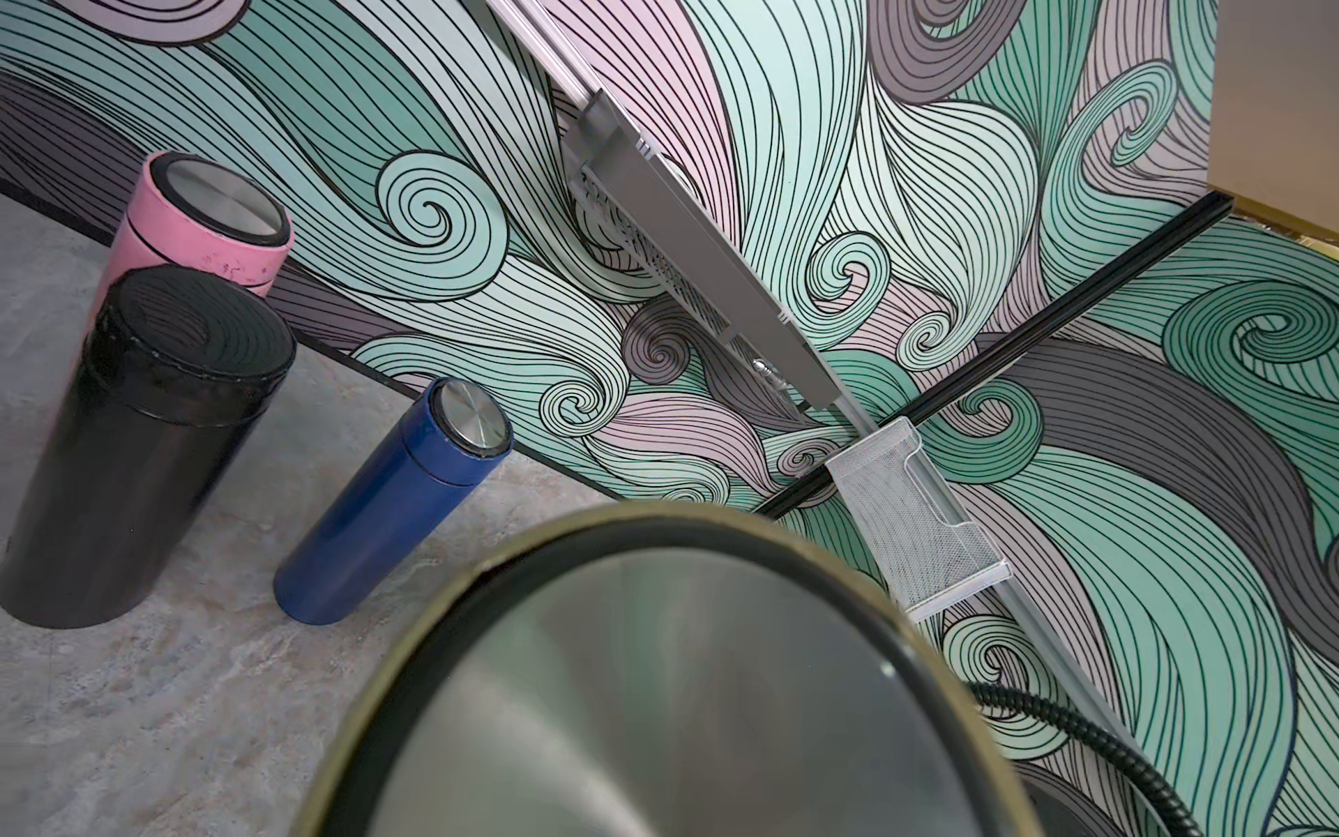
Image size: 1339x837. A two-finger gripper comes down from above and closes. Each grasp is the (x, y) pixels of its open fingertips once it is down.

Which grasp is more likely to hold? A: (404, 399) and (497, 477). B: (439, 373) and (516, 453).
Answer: A

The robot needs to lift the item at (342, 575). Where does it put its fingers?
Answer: [[393, 397], [499, 488]]

